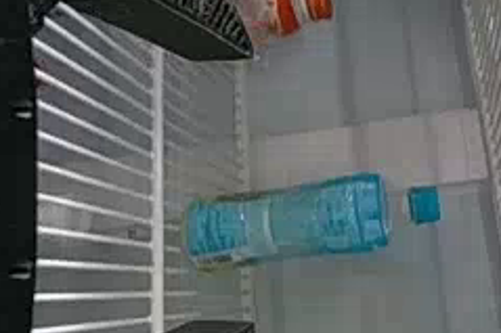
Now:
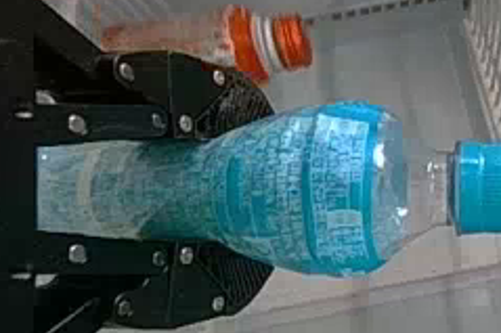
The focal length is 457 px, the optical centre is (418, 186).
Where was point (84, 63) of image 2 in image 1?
moved
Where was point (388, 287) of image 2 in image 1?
hidden
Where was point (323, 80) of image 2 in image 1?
[339, 24]
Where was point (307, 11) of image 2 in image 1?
out of view
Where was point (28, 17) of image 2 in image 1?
on the gripper
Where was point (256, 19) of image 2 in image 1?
out of view
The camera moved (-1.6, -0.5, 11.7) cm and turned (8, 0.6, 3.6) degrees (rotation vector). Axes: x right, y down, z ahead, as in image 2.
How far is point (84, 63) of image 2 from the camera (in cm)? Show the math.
Same point in image 1: it moved, so can't triangulate
Estimated depth ≈ 11.3 cm
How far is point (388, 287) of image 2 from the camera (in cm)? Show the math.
Same point in image 1: hidden, so can't triangulate
Estimated depth ≈ 39.2 cm
